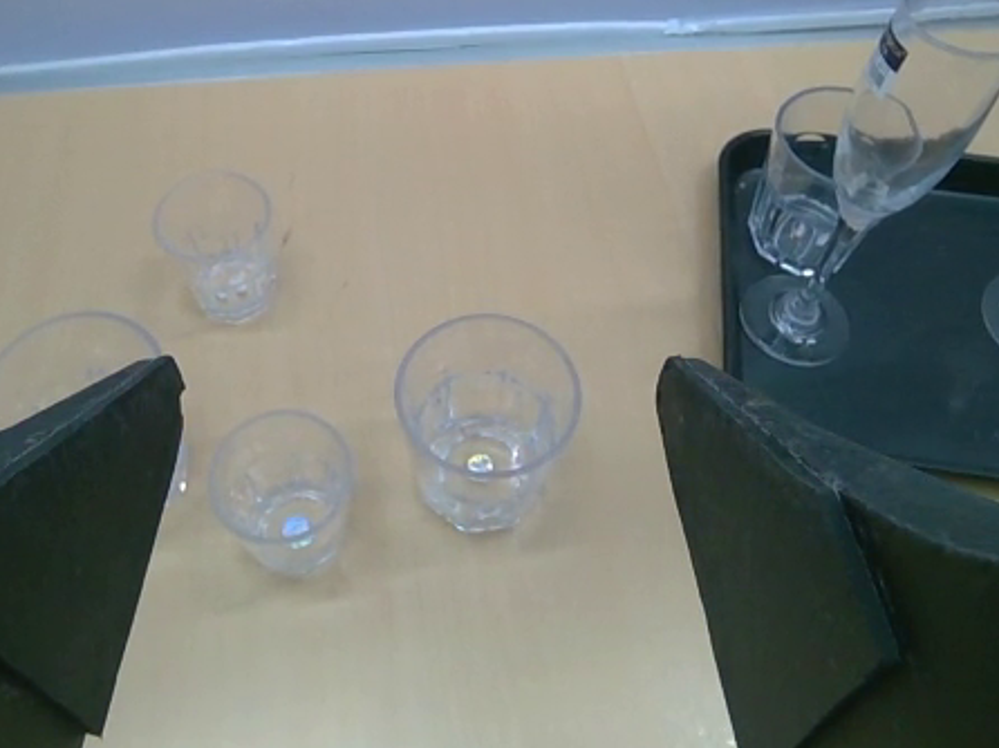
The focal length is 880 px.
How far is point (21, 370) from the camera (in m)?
0.49
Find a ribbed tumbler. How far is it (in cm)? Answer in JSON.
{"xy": [484, 419], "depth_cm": 47.4}
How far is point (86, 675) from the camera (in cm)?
11.2
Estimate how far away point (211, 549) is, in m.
0.44
